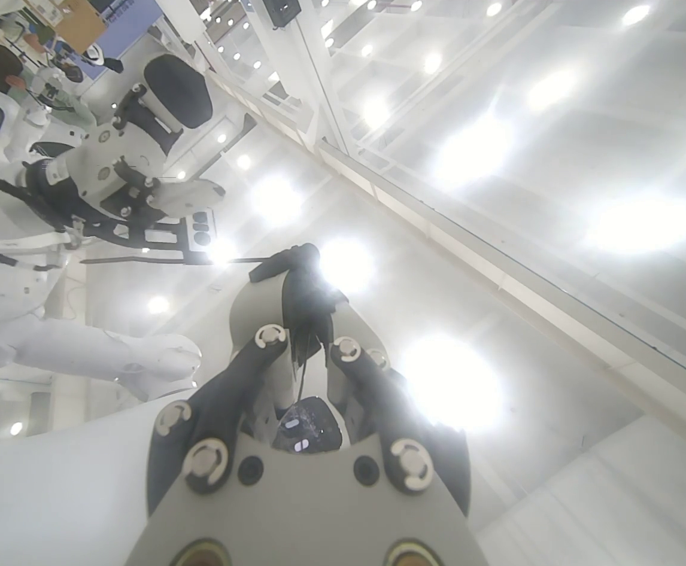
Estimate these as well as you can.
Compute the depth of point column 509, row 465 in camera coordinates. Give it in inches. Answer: about 168.1 in
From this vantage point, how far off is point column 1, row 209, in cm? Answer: about 18.8 cm
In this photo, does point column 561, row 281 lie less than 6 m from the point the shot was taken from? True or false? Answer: true
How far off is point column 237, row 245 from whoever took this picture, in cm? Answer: about 544.4 cm
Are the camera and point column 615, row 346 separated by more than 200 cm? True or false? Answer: true
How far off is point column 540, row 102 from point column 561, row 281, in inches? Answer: about 106.4 in
